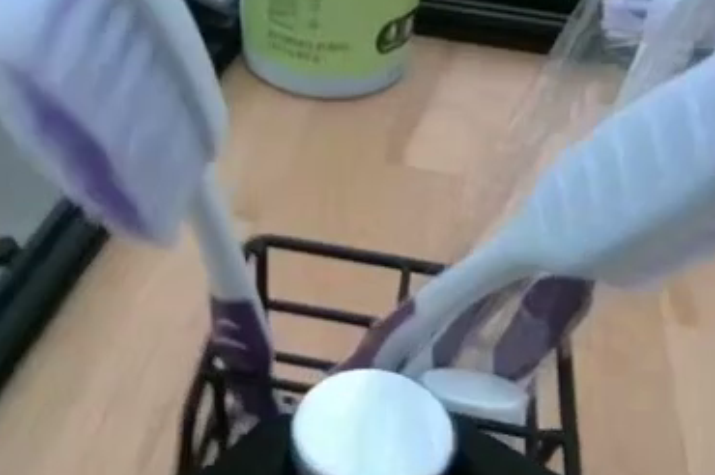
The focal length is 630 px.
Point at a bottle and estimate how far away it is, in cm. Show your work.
Position in the image: (323, 18)
Opposite edges: (242, 34), (410, 34)
Apparent size = 410 - 242 = 168 px
Real size ≈ 9.5 cm
Distance = focal length × real size / apparent size = 630 × 9.5 / 168 = 35.6 cm
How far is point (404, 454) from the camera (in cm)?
8.3
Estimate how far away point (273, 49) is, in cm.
34.7
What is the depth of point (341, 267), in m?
0.272
